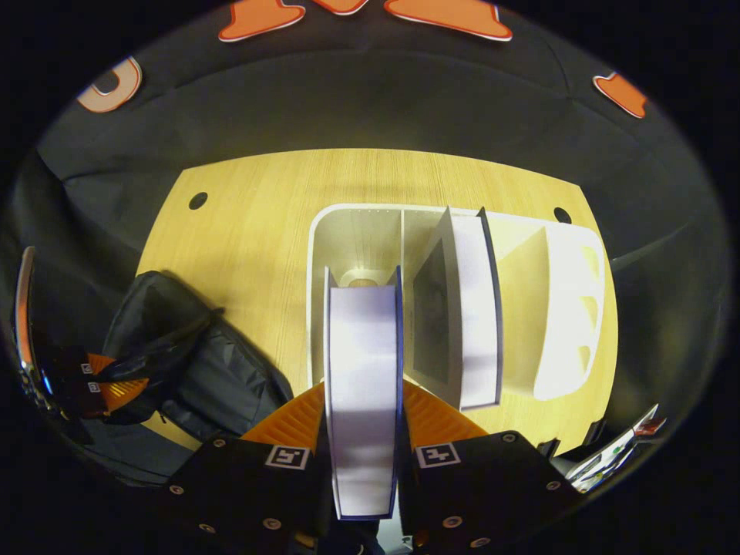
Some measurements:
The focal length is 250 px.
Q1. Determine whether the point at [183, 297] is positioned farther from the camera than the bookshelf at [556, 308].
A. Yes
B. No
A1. A

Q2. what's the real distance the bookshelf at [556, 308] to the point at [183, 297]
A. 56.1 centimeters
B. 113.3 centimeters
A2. A

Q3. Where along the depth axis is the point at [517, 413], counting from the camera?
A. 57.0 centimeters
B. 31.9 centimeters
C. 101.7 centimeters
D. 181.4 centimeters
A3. B

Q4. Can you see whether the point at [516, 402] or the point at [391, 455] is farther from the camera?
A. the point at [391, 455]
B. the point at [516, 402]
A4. B

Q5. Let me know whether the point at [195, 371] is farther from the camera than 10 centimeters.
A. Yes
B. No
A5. A

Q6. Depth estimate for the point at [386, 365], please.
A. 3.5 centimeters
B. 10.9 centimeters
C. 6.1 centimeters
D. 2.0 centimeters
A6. B

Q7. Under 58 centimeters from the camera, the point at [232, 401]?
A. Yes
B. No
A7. A

